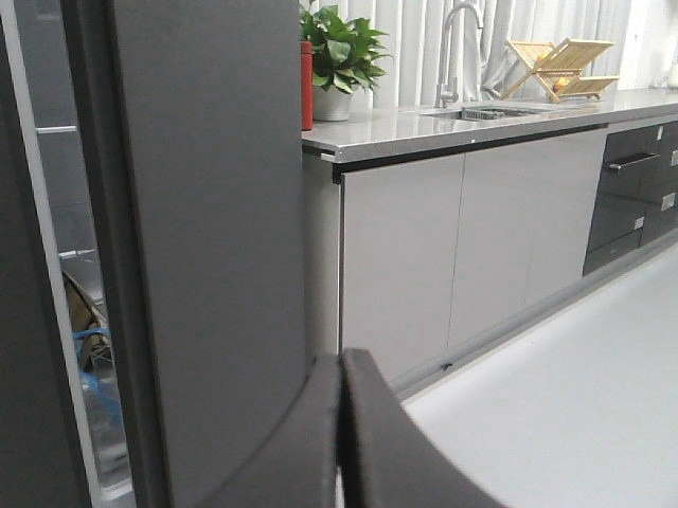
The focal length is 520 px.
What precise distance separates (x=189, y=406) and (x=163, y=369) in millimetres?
93

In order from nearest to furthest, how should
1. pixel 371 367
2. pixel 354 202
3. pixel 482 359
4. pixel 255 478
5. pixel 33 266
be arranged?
pixel 255 478 → pixel 371 367 → pixel 33 266 → pixel 354 202 → pixel 482 359

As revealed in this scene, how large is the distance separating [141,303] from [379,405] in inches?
29.60

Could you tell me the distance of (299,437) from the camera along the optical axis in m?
0.078

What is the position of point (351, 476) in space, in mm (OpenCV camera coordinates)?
(3, 39, 87)

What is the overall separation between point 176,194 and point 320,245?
47.9cm

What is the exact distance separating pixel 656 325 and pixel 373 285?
1.288 m

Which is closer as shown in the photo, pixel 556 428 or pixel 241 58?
pixel 241 58

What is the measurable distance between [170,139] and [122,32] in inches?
5.98

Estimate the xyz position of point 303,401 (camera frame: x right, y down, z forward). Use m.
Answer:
(-0.006, 0.028, 0.090)

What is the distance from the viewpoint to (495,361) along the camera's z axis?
1.651m

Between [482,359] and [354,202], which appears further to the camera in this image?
[482,359]

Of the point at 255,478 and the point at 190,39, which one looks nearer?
the point at 255,478

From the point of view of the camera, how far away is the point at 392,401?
0.289 ft

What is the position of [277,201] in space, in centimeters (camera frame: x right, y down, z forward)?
(-10.9, -7.5, 96.7)

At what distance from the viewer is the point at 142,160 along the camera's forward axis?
0.728 metres

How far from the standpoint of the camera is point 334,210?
1177 mm

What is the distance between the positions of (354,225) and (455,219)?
1.326 ft

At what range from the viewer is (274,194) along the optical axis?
95.8 cm

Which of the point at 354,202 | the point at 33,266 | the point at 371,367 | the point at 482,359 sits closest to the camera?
the point at 371,367

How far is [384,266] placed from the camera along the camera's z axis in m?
1.314

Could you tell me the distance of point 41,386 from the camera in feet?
2.516

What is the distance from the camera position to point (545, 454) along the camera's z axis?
4.312 feet
